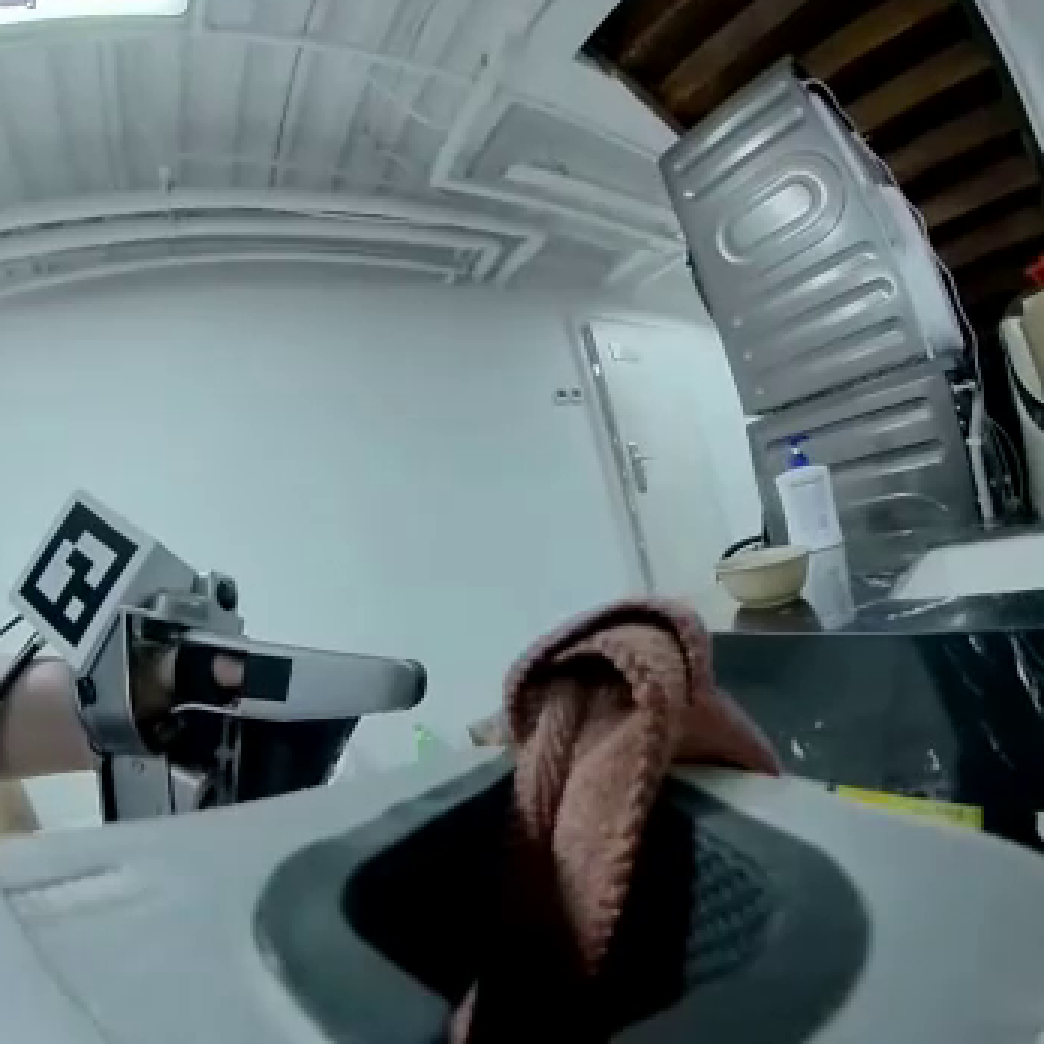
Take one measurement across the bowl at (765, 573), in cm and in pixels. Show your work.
Physical span ≈ 9.8 cm
Opposite edges: (717, 576), (807, 576)
Apparent span = 807 − 717 = 90 px
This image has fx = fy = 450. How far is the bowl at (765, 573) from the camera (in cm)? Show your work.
Distance = focal length × physical span ÷ apparent span = 450 × 9.8 ÷ 90 = 49.0 cm
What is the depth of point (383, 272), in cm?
218.5
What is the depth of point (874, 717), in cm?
31.1
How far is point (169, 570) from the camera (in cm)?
17.2
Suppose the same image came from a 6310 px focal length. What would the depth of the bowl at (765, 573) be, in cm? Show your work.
Distance = focal length × physical span ÷ apparent span = 6310 × 9.8 ÷ 90 = 687.1 cm
